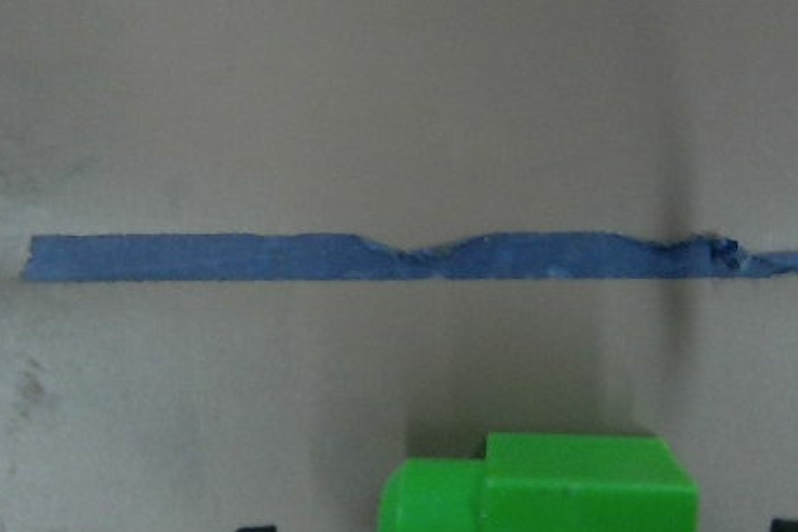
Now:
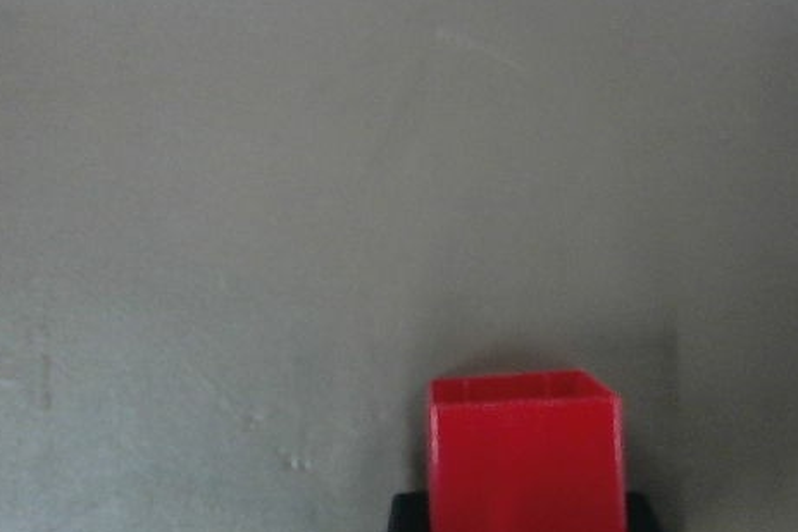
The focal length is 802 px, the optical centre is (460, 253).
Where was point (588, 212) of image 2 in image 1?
out of view
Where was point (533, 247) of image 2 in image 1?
out of view
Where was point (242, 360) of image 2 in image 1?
out of view
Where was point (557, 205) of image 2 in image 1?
out of view
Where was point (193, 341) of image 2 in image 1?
out of view
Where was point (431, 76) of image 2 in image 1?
out of view
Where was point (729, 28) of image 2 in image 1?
out of view
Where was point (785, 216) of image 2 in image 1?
out of view
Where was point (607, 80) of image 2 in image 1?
out of view
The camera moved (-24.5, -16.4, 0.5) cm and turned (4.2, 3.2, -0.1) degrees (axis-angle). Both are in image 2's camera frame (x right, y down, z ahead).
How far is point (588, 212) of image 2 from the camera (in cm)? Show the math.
In image 1: out of view, so can't triangulate
Estimated depth ≈ 16.2 cm
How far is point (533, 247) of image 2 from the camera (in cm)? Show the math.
In image 1: out of view, so can't triangulate
Estimated depth ≈ 16.2 cm
